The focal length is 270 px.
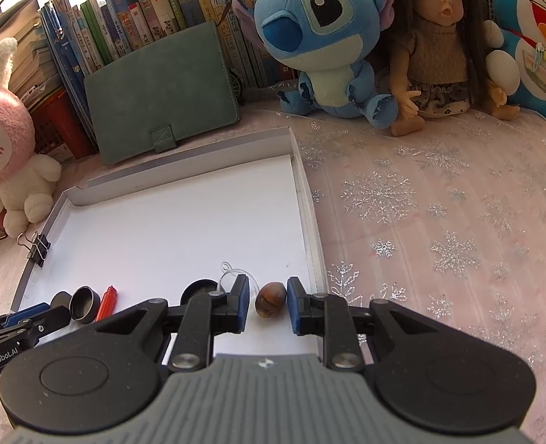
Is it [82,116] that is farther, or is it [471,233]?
[82,116]

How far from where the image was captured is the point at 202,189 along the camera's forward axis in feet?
0.86

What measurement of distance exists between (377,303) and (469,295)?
0.12 metres

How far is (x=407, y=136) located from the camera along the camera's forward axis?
0.857 ft

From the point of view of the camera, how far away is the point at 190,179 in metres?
0.28

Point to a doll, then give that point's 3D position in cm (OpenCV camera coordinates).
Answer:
(436,54), at (19.4, -19.4, 23.6)

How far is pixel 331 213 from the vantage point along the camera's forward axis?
0.712 feet

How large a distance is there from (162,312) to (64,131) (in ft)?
1.47

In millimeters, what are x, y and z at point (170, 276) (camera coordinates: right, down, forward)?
(-80, 44, 204)

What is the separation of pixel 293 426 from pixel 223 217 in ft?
0.66

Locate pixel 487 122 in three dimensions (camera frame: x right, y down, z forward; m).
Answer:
(0.268, -0.121, 0.249)

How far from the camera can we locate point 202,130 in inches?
12.99

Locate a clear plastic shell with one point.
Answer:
(234, 276)

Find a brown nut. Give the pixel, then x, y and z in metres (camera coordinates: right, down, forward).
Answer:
(269, 299), at (-0.002, 0.047, 0.162)

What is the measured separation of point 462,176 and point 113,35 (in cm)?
48.6

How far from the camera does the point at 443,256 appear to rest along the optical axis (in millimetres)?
171

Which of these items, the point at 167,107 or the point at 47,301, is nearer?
the point at 47,301

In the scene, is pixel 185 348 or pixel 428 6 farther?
pixel 428 6

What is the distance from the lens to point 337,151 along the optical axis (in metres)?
0.26

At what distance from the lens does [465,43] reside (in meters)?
0.22
